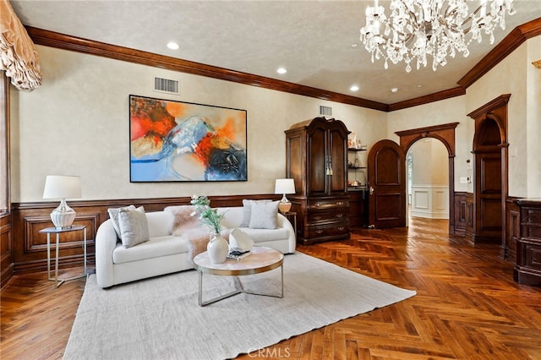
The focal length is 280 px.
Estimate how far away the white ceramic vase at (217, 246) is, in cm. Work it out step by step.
Edge pixels: (217, 233), (217, 263)
Actual size: about 29.0 cm
Size in the image = 263 - 233 = 30 px
Depth = focal length * actual size / size in the image = 280 * 29.0 / 30 = 270.7 cm
